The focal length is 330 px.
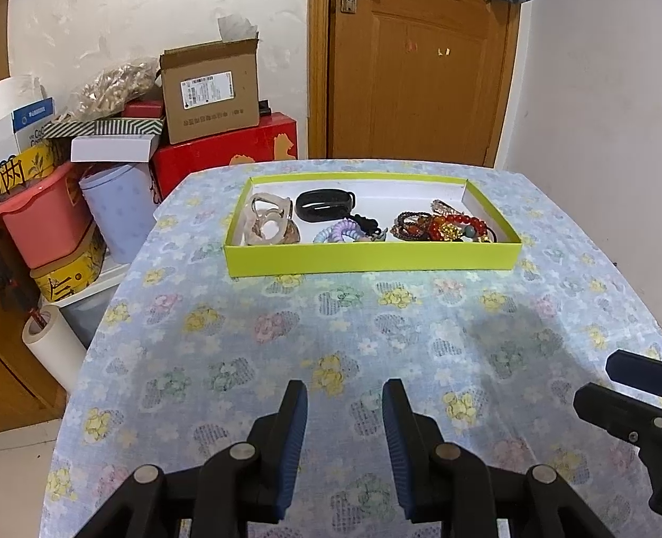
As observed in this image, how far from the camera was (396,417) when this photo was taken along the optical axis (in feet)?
0.294

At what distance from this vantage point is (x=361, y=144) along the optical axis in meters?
1.089

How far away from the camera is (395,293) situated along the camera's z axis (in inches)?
10.55

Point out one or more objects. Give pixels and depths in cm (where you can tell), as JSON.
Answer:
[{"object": "pink tub", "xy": [44, 219]}, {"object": "black band", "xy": [324, 203]}, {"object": "purple coil tie", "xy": [339, 231]}, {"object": "wooden door", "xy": [417, 58], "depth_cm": 94.4}, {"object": "floral tablecloth", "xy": [348, 333], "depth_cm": 23.3}, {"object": "lime-green tray", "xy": [375, 260], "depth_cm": 27.9}]

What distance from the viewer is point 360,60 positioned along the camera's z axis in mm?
891

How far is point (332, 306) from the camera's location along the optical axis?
0.254m

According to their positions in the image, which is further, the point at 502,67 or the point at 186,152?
the point at 502,67

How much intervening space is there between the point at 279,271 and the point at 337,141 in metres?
0.886

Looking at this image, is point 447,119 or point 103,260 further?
point 447,119

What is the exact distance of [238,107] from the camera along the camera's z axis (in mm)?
752

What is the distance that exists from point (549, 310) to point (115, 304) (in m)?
0.404

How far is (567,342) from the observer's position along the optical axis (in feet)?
0.723

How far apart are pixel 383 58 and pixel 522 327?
1.006 meters

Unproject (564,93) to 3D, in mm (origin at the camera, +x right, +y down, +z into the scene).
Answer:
(944, -769, 946)

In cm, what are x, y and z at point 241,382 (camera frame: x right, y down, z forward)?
(-6.0, 7.4, 19.9)

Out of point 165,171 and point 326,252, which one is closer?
point 326,252

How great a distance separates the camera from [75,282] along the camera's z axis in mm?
638

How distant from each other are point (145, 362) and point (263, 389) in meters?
0.098
